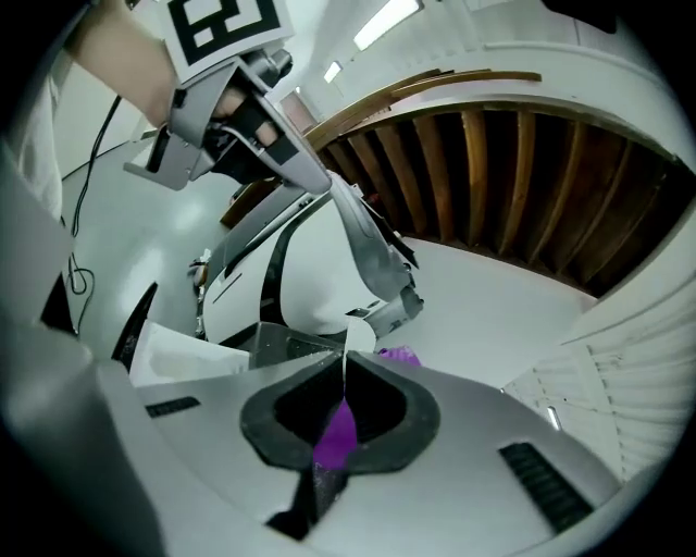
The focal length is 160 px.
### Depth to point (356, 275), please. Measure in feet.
1.4 feet

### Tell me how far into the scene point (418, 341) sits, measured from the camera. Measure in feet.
4.4 feet

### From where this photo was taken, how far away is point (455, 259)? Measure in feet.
4.6 feet

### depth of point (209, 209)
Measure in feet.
3.9 feet

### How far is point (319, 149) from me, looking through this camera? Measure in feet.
3.6 feet

